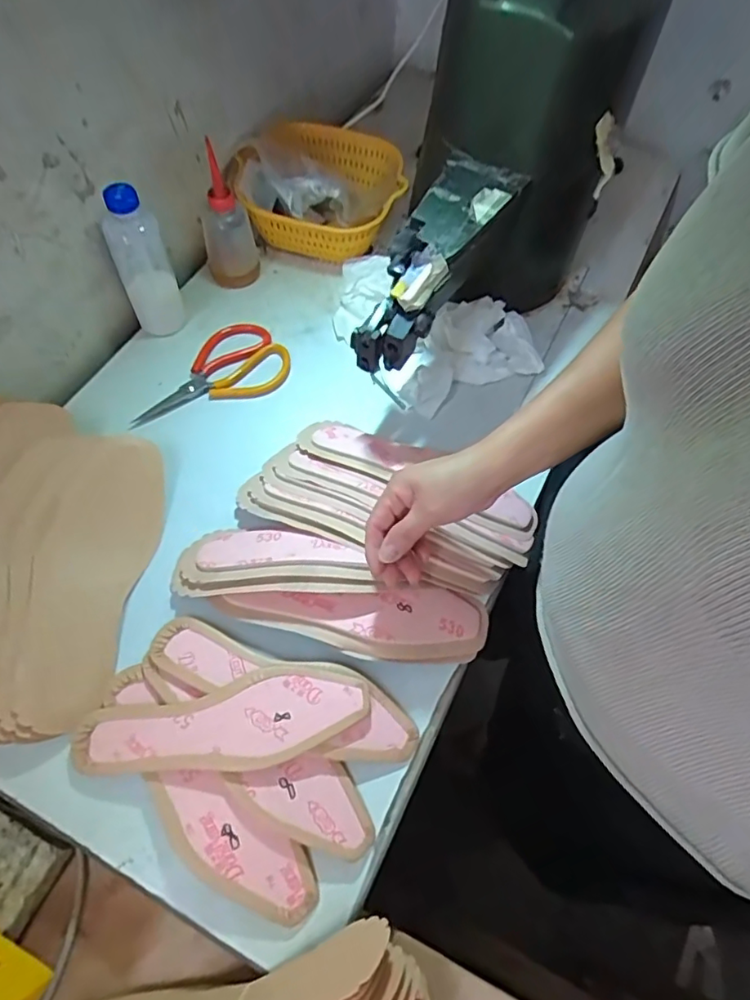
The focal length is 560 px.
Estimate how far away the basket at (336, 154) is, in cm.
75.1
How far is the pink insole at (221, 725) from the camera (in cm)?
47.0
